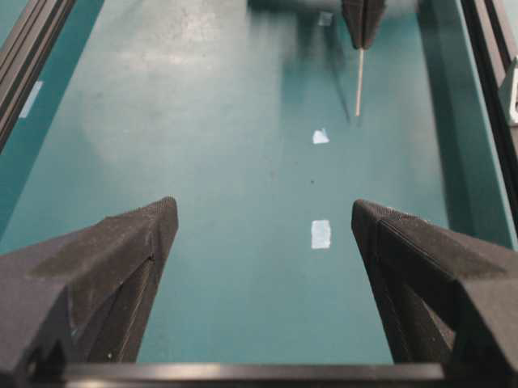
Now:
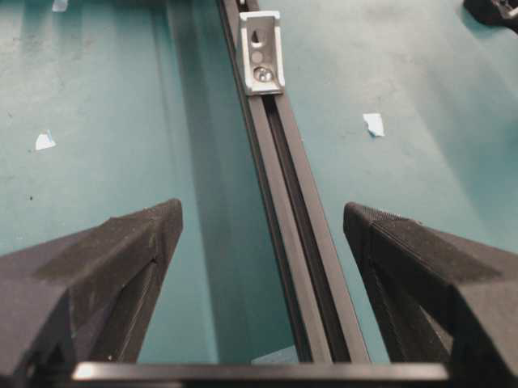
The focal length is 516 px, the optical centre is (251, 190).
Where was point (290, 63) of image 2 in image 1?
out of view
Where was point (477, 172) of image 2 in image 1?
out of view
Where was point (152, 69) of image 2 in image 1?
[405, 87]
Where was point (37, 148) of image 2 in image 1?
[314, 142]
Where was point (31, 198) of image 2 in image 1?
[312, 182]
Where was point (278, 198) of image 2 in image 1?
out of view
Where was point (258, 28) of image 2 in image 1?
out of view
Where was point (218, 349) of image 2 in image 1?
hidden
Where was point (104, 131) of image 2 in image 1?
[366, 135]
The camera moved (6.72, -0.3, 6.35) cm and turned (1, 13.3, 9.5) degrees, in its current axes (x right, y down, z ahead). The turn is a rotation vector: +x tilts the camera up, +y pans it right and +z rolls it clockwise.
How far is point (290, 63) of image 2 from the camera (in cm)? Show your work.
In image 1: out of view, so can't triangulate
Estimated depth ≈ 32.2 cm
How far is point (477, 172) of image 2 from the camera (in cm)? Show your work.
In image 1: out of view, so can't triangulate
Estimated depth ≈ 27.5 cm
